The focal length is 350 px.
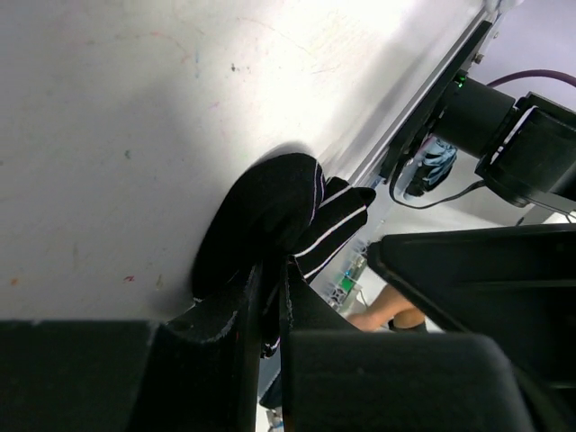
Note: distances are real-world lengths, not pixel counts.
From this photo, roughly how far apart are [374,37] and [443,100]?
0.742ft

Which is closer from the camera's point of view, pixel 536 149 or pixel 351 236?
pixel 351 236

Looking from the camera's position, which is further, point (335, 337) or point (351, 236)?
point (351, 236)

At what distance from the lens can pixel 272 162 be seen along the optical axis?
0.385 feet

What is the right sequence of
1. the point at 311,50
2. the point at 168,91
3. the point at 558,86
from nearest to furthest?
the point at 168,91 → the point at 311,50 → the point at 558,86

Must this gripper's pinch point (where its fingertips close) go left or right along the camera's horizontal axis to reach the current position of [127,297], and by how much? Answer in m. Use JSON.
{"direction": "left", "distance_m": 0.035}

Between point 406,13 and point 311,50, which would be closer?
point 311,50

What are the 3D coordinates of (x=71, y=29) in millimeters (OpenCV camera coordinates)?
(-27, -24, 44)

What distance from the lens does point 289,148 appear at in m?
0.126

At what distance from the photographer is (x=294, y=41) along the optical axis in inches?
3.52

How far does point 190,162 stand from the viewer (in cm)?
8.1

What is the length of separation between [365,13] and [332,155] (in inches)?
2.80

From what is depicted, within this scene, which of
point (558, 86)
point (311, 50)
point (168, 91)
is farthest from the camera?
point (558, 86)

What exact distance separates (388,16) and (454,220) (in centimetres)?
97.0

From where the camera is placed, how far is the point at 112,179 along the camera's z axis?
6.4 cm

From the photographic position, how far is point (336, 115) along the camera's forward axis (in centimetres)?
14.8

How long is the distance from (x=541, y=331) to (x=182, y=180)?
0.505ft

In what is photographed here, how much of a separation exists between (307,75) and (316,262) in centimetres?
8.1

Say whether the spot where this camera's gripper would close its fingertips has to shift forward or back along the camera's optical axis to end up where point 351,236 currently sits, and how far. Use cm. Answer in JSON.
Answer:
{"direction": "forward", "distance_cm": 2.2}

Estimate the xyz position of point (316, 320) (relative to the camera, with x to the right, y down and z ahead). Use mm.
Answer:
(7, 23, 79)

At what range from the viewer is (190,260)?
0.109 m

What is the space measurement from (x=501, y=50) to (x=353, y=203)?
56.5cm

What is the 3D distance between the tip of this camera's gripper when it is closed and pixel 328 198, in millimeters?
39

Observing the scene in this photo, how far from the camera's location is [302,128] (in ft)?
0.412

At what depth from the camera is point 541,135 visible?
0.290 metres

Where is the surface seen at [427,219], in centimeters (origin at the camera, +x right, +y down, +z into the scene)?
(41.2, 0.2, 102.4)

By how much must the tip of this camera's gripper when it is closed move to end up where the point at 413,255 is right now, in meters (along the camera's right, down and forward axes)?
(0.065, -0.001, 0.013)
